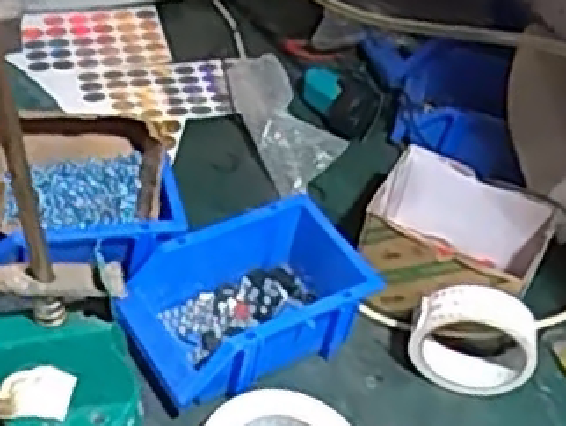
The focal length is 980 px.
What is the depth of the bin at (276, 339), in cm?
79.4
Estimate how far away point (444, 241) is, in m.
0.791
